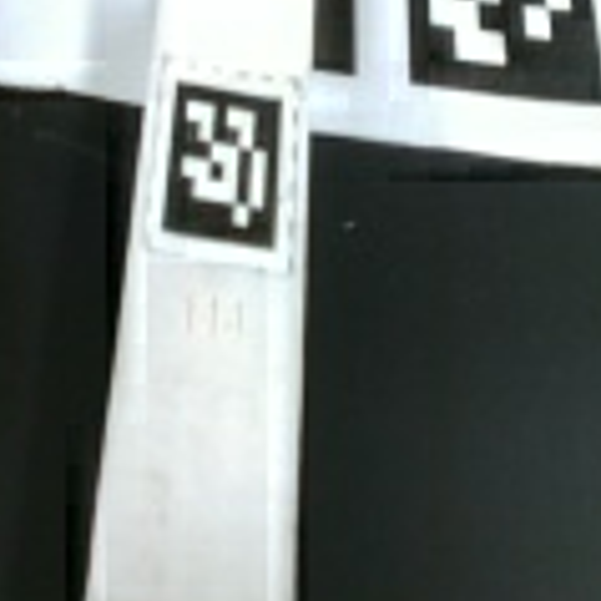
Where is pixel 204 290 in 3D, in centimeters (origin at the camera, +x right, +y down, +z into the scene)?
(-1.6, -0.1, 13.1)

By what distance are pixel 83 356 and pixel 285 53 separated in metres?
0.053

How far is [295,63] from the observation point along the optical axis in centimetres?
15.0

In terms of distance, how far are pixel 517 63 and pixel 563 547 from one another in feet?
0.239

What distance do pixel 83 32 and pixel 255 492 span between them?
97 millimetres

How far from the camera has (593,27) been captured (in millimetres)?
206

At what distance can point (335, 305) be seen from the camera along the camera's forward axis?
17.0 cm

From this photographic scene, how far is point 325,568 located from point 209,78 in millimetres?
56

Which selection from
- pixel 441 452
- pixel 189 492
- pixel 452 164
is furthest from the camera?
pixel 452 164

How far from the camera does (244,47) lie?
151 mm

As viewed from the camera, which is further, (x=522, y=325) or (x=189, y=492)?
(x=522, y=325)

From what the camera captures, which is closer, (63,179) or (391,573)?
(391,573)

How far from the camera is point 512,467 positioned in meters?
0.162

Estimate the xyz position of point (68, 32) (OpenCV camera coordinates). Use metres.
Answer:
(-0.055, -0.036, 0.188)

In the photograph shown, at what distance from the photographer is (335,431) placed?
0.161 m

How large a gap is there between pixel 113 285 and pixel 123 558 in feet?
0.191

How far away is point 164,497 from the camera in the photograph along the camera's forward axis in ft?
0.388

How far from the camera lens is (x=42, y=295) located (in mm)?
164

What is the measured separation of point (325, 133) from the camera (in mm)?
186

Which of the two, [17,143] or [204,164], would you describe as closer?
[204,164]

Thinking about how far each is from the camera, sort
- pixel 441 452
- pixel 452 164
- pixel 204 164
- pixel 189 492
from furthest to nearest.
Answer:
1. pixel 452 164
2. pixel 441 452
3. pixel 204 164
4. pixel 189 492

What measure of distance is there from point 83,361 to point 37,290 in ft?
0.046

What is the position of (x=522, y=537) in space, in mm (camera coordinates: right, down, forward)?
(43, 26, 157)
